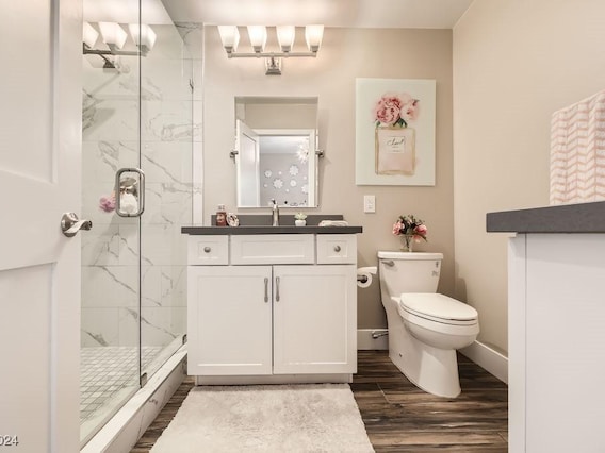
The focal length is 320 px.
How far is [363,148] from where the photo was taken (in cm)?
242

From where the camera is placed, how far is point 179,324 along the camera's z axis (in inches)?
84.2

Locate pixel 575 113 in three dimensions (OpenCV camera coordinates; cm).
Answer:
(103, -43, 124)

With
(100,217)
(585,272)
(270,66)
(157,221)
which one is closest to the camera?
(585,272)

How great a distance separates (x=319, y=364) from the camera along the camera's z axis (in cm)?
178

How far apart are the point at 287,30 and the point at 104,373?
7.81ft

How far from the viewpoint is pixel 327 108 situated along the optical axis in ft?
7.92

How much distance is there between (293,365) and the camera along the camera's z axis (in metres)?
1.77

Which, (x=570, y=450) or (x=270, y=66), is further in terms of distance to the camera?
(x=270, y=66)

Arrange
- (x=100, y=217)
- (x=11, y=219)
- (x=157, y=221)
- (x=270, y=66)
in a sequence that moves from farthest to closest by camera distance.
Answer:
1. (x=270, y=66)
2. (x=157, y=221)
3. (x=100, y=217)
4. (x=11, y=219)

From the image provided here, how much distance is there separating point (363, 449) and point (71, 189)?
1.35 m

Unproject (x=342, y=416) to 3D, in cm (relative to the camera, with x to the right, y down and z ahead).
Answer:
(18, 87, 150)

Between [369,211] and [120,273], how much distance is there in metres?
1.66

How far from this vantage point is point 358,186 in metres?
2.43

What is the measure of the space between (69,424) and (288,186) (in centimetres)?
180

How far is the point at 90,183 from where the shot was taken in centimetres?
153

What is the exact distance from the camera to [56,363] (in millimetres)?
770

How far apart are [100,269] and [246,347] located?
85 cm

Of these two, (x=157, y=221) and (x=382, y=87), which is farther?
(x=382, y=87)

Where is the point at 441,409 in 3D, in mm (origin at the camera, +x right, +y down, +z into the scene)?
(669, 884, 1573)

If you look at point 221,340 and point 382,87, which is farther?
point 382,87

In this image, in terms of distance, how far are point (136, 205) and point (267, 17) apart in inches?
62.8

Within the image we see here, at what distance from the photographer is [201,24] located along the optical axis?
7.73 feet
